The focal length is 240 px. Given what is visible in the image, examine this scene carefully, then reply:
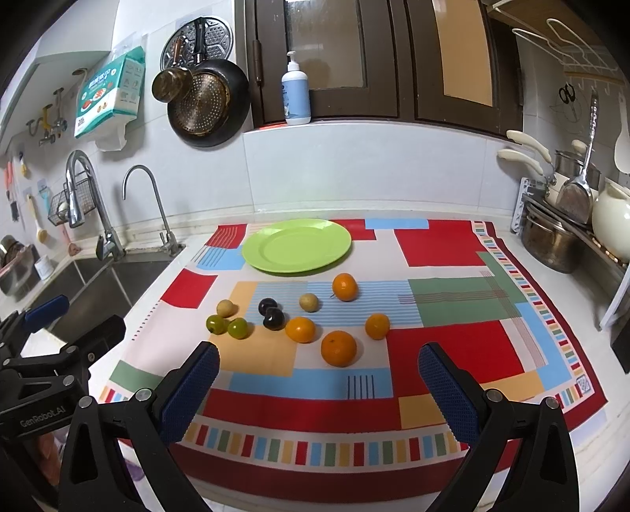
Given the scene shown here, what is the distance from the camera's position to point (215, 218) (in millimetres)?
602

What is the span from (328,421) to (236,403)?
10.3 cm

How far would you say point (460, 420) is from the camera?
61 mm

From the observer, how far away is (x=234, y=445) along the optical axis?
0.612ft

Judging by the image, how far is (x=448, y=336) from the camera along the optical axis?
286mm

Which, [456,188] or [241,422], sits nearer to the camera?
[241,422]

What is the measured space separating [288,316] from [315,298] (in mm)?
46

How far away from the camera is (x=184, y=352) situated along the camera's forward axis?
0.939 feet

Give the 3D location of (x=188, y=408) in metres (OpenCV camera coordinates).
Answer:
(-0.048, 0.051, 0.069)

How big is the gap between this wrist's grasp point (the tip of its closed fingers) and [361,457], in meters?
0.15

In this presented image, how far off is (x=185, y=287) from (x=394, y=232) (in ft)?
1.52

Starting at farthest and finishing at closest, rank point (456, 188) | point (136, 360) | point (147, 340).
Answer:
point (456, 188) > point (147, 340) > point (136, 360)

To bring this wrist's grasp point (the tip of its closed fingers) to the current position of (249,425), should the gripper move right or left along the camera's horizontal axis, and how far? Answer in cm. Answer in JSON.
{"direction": "left", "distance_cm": 7.3}

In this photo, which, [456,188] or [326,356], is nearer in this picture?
[326,356]

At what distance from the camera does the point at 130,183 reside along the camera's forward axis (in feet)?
1.82

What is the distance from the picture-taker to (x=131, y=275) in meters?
0.51

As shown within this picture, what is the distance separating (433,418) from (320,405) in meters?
0.12

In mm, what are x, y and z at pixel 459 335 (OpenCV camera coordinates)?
(193, 88, 284)

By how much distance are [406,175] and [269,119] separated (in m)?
0.37

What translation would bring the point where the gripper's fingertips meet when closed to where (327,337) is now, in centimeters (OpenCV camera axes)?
(0.9, 3.9, 13.8)

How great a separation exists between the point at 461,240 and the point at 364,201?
25.2 cm

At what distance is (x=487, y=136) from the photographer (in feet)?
1.43

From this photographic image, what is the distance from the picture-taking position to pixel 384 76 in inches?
17.02

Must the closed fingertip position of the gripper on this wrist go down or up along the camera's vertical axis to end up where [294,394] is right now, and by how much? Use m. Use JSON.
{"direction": "down", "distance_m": 0.098}

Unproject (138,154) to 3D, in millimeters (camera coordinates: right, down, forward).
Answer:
(-528, -342, 503)

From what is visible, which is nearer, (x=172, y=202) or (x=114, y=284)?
(x=114, y=284)

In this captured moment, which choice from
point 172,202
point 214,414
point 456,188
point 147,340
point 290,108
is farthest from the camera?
point 172,202
